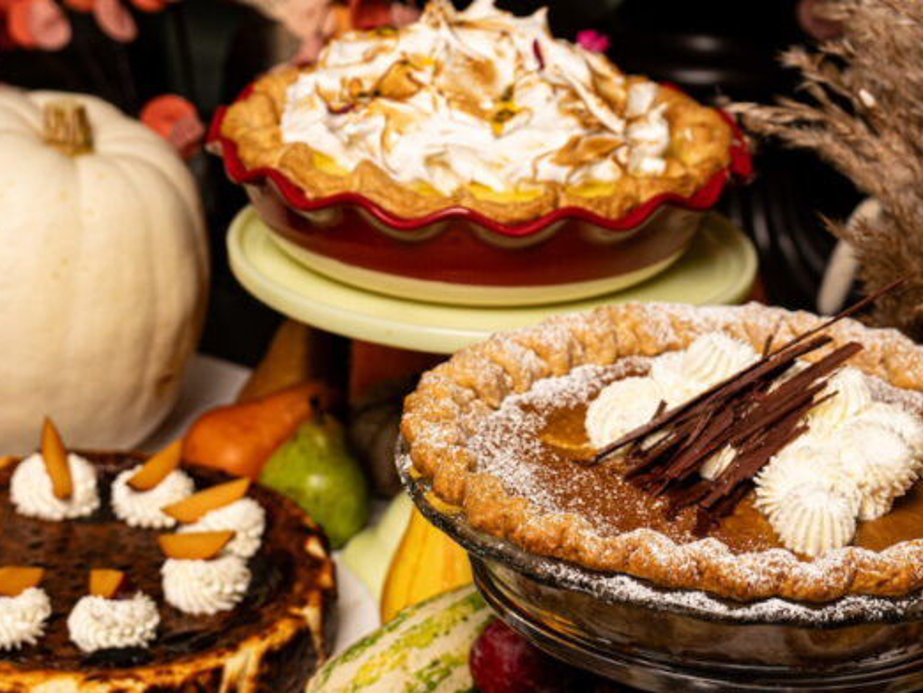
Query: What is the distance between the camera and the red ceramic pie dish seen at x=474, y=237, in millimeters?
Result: 1062
